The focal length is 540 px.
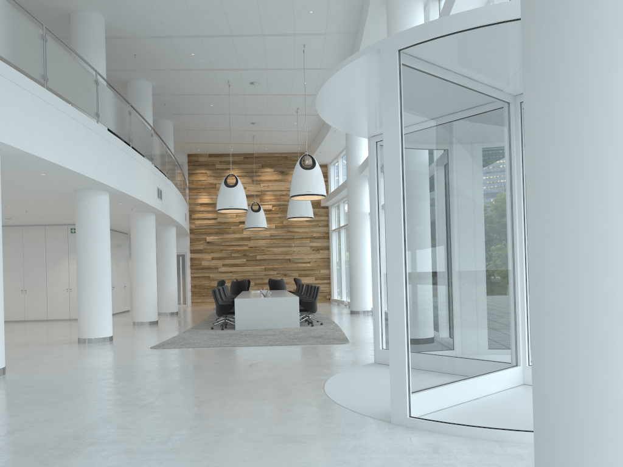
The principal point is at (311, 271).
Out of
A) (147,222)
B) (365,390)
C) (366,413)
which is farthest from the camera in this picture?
(147,222)

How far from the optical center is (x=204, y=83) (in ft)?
49.6

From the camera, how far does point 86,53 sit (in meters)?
10.8

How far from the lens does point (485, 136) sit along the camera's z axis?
13.1 feet

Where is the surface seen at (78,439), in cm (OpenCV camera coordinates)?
(-184, 133, 426)

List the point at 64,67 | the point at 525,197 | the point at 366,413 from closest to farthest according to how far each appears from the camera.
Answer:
the point at 525,197, the point at 366,413, the point at 64,67

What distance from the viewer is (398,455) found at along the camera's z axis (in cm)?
369

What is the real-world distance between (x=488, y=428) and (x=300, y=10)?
9788mm

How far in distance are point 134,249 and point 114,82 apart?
15.2 ft

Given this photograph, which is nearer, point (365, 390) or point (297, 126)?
point (365, 390)

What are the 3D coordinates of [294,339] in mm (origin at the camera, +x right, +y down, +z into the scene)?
(-337, 1324, 10481)

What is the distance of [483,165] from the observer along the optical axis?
3.99 meters

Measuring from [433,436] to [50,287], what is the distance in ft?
52.9

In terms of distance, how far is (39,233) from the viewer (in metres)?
17.2

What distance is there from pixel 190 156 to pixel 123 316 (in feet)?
27.7

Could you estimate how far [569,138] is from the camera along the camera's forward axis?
213cm

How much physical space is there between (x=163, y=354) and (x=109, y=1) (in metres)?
7.02

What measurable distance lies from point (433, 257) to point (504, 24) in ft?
5.81

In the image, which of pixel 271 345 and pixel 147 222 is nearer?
pixel 271 345

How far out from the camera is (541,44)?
2.24 m

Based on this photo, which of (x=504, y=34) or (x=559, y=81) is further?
(x=504, y=34)

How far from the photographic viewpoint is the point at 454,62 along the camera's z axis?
4.09 metres

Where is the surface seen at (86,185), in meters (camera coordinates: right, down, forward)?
(-4.34, -1.65, 10.41)
